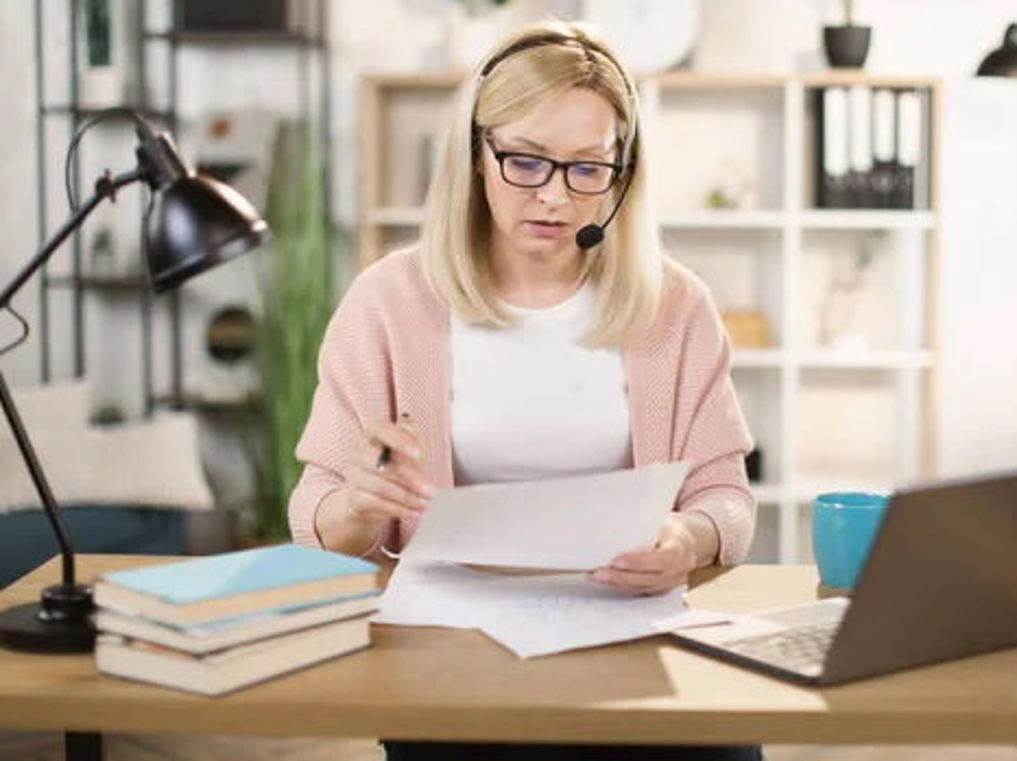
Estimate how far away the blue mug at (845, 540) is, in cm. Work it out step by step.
Edges: (849, 491), (849, 589)
Physical span ≈ 10.2 cm
Span in pixels = 589 - 491 = 98 px
Focal length ≈ 1420 px
Depth = focal length * physical span / span in pixels = 1420 * 10.2 / 98 = 147.8 cm
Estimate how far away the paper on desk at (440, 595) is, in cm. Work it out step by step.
Edges: (381, 593), (485, 600)
Physical span ≈ 10.3 cm
Span in pixels = sqrt((485 - 381)^2 + (600 - 593)^2) = 104 px
Depth = focal length * physical span / span in pixels = 1420 * 10.3 / 104 = 140.6 cm
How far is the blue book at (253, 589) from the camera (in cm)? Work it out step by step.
Edges: (100, 606), (370, 563)
Physical span ≈ 22.6 cm
Span in pixels = sqrt((370 - 100)^2 + (606 - 563)^2) = 273 px
Depth = focal length * physical span / span in pixels = 1420 * 22.6 / 273 = 117.6 cm
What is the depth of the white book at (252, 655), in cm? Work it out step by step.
Edges: (93, 662), (370, 644)
Physical span ≈ 22.5 cm
Span in pixels = sqrt((370 - 93)^2 + (662 - 644)^2) = 278 px
Depth = focal length * physical span / span in pixels = 1420 * 22.5 / 278 = 114.9 cm
